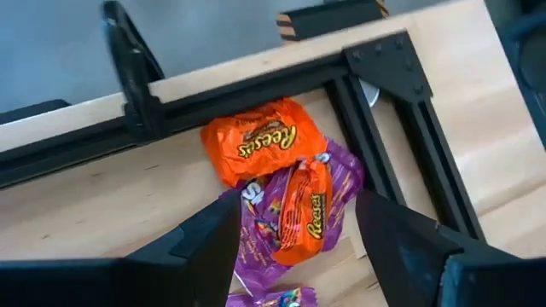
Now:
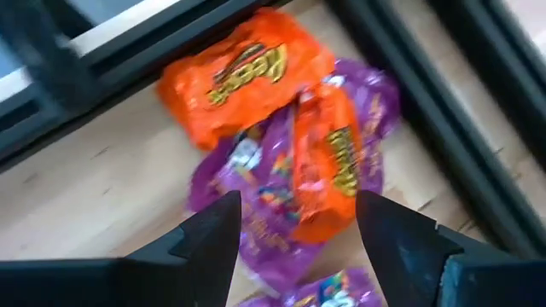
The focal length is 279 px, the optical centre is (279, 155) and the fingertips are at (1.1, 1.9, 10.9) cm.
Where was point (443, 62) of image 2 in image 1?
[397, 158]
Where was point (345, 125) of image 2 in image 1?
[323, 192]
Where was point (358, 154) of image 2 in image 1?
[327, 212]
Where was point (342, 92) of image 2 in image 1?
[326, 168]
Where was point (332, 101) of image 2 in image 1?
[318, 172]
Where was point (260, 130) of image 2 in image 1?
[265, 179]
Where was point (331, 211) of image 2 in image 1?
[301, 246]
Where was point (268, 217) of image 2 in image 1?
[257, 241]
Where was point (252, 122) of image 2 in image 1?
[263, 173]
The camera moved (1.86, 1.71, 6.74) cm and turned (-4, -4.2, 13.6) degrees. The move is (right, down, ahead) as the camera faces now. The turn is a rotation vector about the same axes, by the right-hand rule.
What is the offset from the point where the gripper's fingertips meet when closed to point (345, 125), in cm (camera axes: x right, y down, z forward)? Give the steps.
Match in image 1: (323, 192)
Lens distortion: small
Corrected for the turn = (323, 192) rotated by (4, 4.2, -13.6) degrees = (349, 159)
Shift in y = 159 - 125 = 34 px
Pixels from centre = 159 - 155 = 4 px
Depth = (focal length × move down - pixels from centre × move ahead) / shift = (279 × 1.71 - 4 × 6.74) / 34 = (477.09 - 26.96) / 34 = 450.13 / 34 = 13.2 cm
Right of the camera = (x - centre x) × depth / focal length = (345 - 279) × 13.2 / 279 = 3.1 cm
Down from the camera = (y - centre y) × depth / focal length = (125 - 155) × 13.2 / 279 = -1.4 cm
From the fingertips = (right, down, depth) - fingertips = (3.1, -1.4, 13.2) - (1.1, 1.9, 10.9) = (2.0, -3.3, 2.3) cm
Between the fingers? no
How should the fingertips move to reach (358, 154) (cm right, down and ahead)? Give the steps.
Match in image 1: (327, 212)
Lens distortion: small
Corrected for the turn = (327, 212) rotated by (4, 4.2, -13.6) degrees = (358, 178)
Shift in y = 178 - 154 = 24 px
Pixels from centre = 178 - 155 = 23 px
Depth = (focal length × move down - pixels from centre × move ahead) / shift = (279 × 1.71 - 23 × 6.74) / 24 = (477.09 - 155.02) / 24 = 322.07 / 24 = 13.4 cm
Right of the camera = (x - centre x) × depth / focal length = (358 - 279) × 13.4 / 279 = 3.8 cm
Down from the camera = (y - centre y) × depth / focal length = (154 - 155) × 13.4 / 279 = 0.0 cm
From the fingertips = (right, down, depth) - fingertips = (3.8, 0.0, 13.4) - (1.1, 1.9, 10.9) = (2.7, -1.9, 2.5) cm
Between the fingers? no
